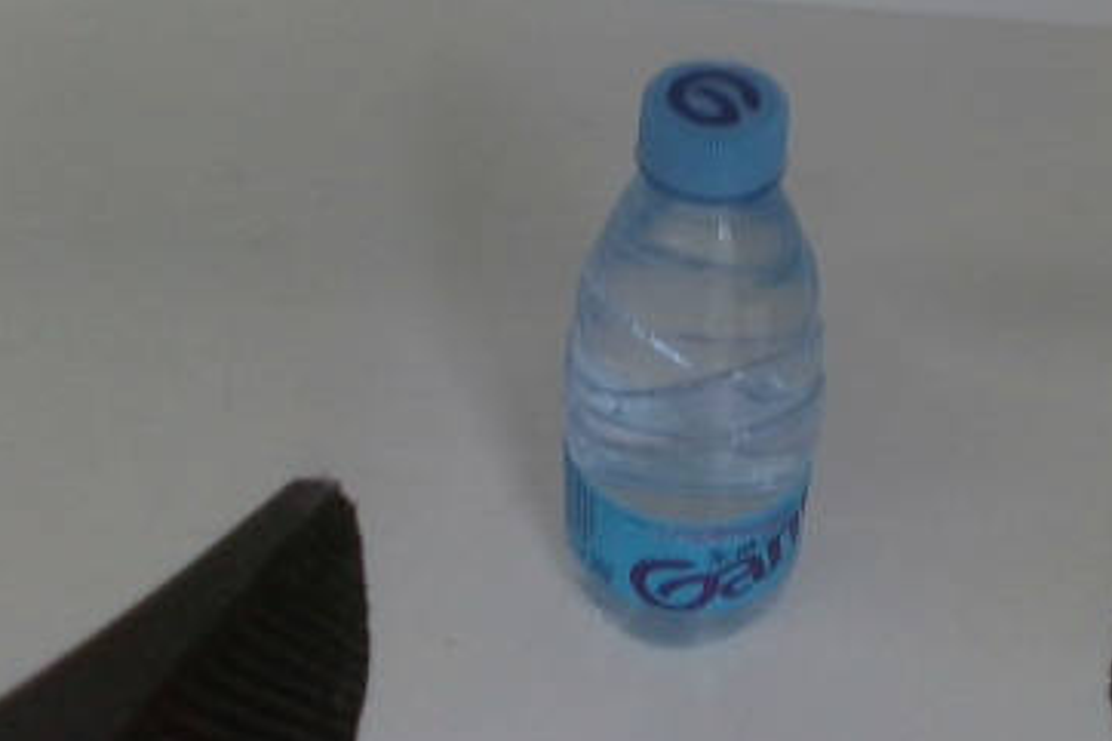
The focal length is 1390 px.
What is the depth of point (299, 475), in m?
0.410
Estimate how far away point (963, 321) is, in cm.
47.1
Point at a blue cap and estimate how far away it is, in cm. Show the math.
Pixel: (717, 106)
Endpoints: (640, 130), (787, 130)
Apparent span = 787 − 640 = 147 px
True span ≈ 3.0 cm
Depth = focal length × true span / apparent span = 1390 × 3.0 / 147 = 28.4 cm
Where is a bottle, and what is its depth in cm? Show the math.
Pixel: (695, 327)
Endpoints: (566, 352), (818, 352)
Apparent span = 818 − 566 = 252 px
True span ≈ 5.8 cm
Depth = focal length × true span / apparent span = 1390 × 5.8 / 252 = 32.0 cm
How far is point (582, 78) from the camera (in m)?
0.560
